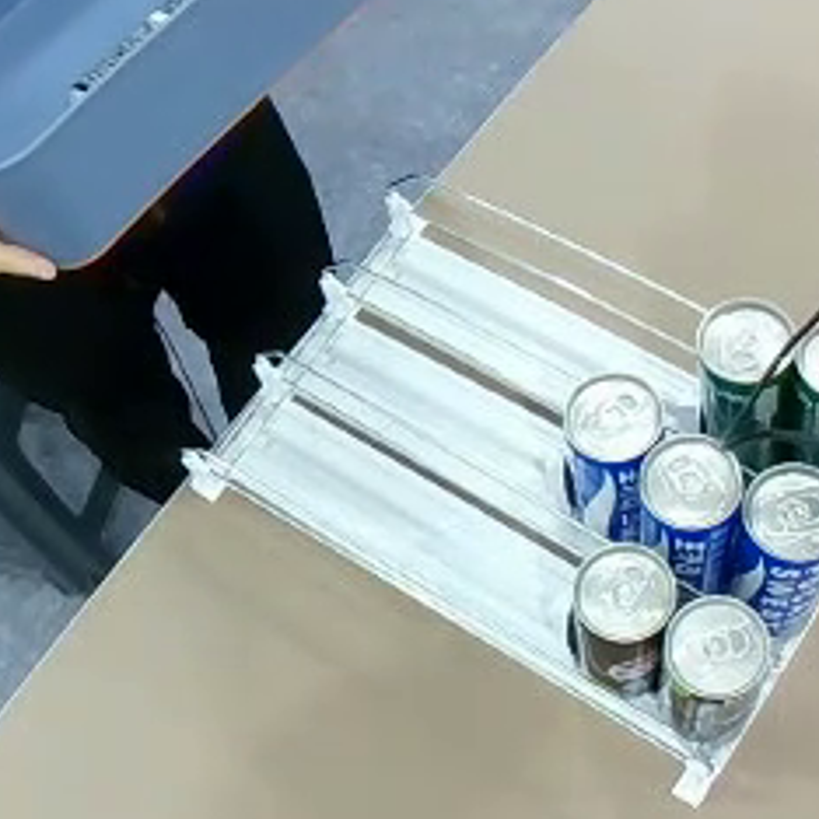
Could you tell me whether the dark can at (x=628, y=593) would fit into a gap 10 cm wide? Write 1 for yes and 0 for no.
1
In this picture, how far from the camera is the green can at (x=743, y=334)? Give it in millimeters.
626 mm
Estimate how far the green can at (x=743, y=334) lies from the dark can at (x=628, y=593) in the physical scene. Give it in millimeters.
150 mm
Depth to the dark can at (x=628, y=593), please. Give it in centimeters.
61.2 cm
